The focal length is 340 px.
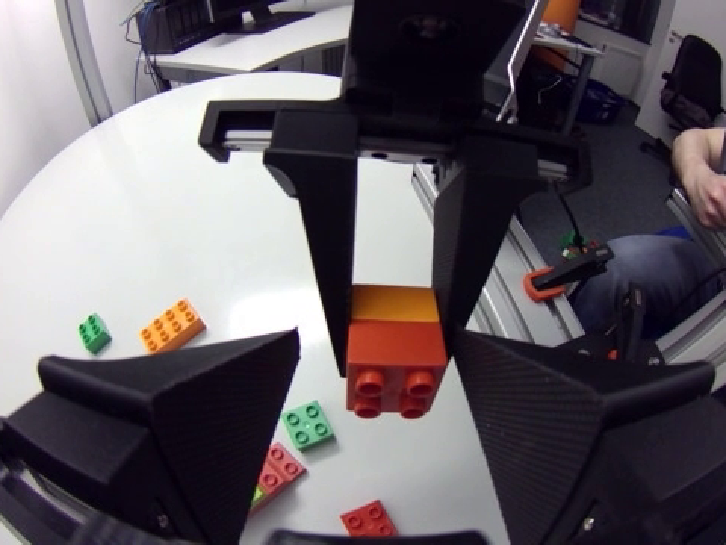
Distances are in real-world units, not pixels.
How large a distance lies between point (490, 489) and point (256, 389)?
23.4 centimetres

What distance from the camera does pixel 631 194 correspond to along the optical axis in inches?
58.62

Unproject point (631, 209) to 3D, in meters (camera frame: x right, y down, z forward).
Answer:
(1.445, -0.308, 1.414)

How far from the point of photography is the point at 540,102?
128.1cm

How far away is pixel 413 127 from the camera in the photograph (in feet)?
0.384

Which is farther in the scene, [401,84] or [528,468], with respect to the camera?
[401,84]

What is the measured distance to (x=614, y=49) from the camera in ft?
6.051

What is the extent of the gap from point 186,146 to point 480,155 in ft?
1.819

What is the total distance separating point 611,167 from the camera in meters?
1.639

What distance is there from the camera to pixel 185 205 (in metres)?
0.416

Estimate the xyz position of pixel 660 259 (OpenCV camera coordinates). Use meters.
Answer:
(0.581, -0.011, 0.486)

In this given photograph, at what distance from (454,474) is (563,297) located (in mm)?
186

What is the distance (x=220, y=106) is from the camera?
0.385 feet

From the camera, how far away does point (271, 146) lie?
0.106 meters

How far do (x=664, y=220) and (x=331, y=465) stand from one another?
2.117m

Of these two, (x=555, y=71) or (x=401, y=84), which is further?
(x=555, y=71)

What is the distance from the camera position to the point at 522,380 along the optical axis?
0.071m

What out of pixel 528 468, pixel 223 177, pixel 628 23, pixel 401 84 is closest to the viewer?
pixel 528 468

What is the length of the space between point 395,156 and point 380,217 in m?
0.266

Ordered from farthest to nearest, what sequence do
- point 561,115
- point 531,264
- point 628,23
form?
point 628,23 > point 561,115 > point 531,264

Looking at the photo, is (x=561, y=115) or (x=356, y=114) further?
(x=561, y=115)

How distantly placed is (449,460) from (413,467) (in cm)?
3.0

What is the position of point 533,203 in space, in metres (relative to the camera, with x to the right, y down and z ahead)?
(0.782, -0.306, 1.420)
